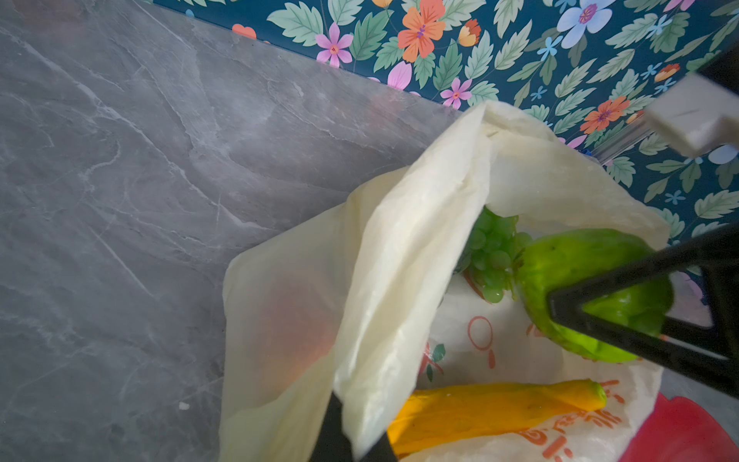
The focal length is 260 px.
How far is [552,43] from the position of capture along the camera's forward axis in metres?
0.439

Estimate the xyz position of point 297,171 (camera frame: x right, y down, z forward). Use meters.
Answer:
(-0.060, -0.058, 0.266)

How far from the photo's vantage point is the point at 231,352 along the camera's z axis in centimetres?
17.1

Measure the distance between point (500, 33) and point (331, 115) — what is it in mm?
323

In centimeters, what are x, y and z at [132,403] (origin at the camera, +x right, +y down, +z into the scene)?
(-12.4, 8.9, 14.4)

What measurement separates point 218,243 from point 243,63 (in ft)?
0.774

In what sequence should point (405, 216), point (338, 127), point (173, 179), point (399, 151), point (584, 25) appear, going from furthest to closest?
point (584, 25) → point (399, 151) → point (338, 127) → point (173, 179) → point (405, 216)

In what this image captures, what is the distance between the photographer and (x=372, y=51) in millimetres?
413

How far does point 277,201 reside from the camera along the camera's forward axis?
0.787 feet

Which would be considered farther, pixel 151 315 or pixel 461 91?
pixel 461 91

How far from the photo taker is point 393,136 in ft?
1.179

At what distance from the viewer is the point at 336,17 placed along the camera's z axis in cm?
37.2

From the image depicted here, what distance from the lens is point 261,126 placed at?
0.908 ft

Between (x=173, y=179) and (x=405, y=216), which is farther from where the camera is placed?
(x=173, y=179)

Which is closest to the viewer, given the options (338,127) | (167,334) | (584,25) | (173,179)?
(167,334)

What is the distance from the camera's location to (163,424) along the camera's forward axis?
144mm

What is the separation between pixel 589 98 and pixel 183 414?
0.789 metres

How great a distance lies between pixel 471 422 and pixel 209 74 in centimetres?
38.2

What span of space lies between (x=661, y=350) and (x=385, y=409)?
0.132 meters

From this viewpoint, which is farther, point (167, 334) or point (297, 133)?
point (297, 133)

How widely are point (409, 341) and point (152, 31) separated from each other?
40.0cm

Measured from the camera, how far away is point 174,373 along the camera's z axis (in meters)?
0.156

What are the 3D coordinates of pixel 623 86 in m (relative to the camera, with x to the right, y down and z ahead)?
(0.545, -0.278, 0.524)
